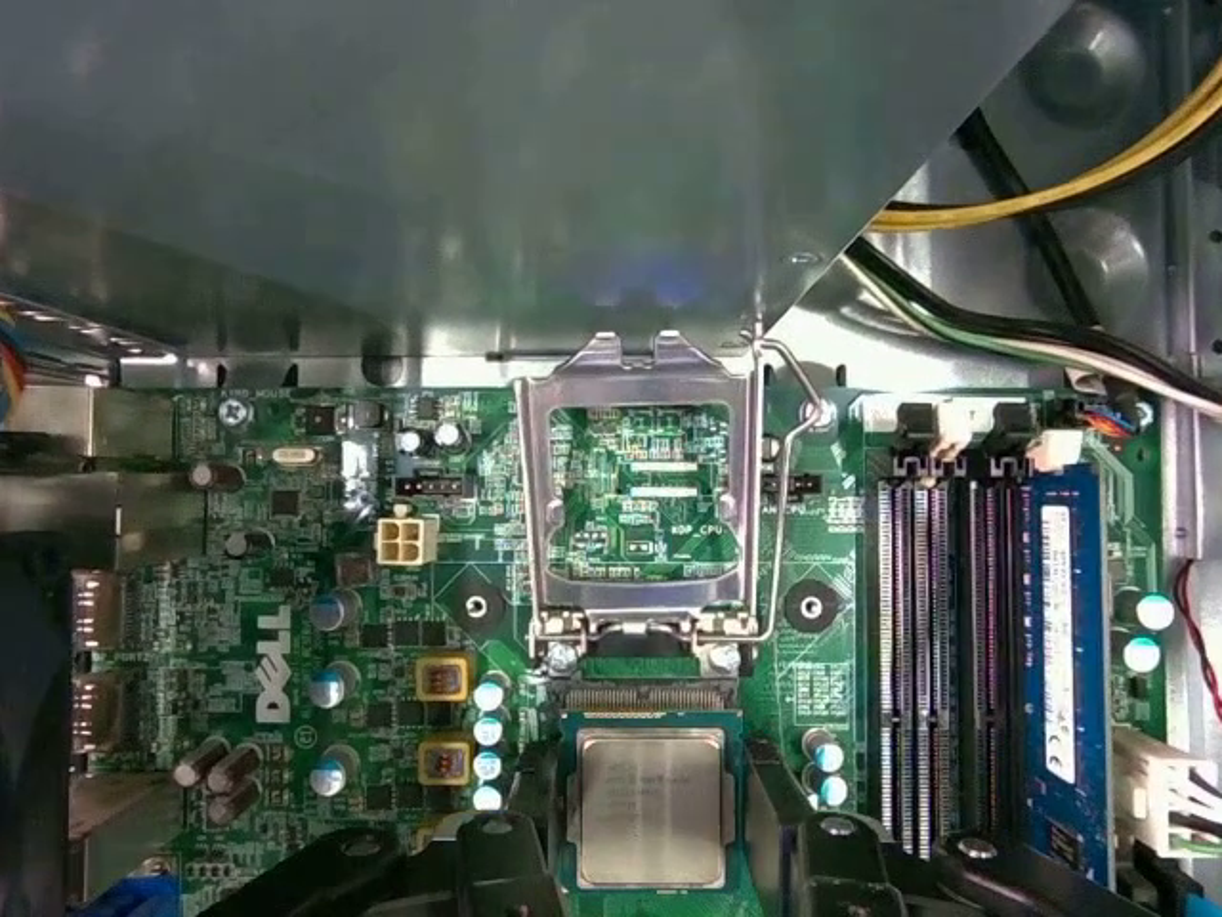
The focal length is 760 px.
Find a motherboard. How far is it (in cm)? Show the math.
Position in the image: (350, 663)
Edges: (89, 658), (1158, 642)
Apparent size = sqrt((1158 - 89)^2 + (658 - 642)^2) = 1069 px
Actual size: about 23.9 cm
Distance = focal length * actual size / apparent size = 760 * 23.9 / 1069 = 17.0 cm
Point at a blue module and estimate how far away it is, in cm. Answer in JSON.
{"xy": [1066, 726], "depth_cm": 14.7}
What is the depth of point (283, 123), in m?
0.068
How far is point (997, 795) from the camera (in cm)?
16.4
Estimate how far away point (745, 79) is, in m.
0.060
